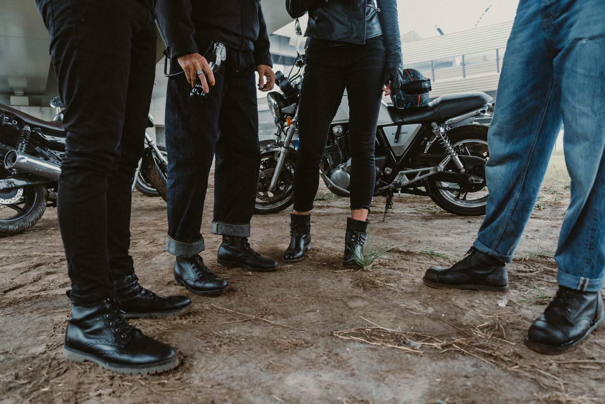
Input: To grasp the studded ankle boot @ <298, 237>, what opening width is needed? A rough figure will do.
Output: A grasp on the studded ankle boot @ <298, 237> requires a jaw opening of about 0.1 meters.
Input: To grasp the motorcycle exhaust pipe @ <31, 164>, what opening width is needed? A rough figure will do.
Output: The motorcycle exhaust pipe @ <31, 164> is roughly 0.1 meters across.
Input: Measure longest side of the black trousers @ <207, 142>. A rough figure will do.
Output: The estimate for the length of the black trousers @ <207, 142> is 0.9 meters.
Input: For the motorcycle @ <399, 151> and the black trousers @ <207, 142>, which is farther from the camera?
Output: Of the motorcycle @ <399, 151> and the black trousers @ <207, 142>, the more distant from the viewpoint is the motorcycle.
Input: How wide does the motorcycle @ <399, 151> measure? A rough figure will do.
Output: The real-world width of the motorcycle @ <399, 151> is close to 0.9 meters.
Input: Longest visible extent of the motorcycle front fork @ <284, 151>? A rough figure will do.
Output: The longest visible dimension of the motorcycle front fork @ <284, 151> is 0.7 meters.
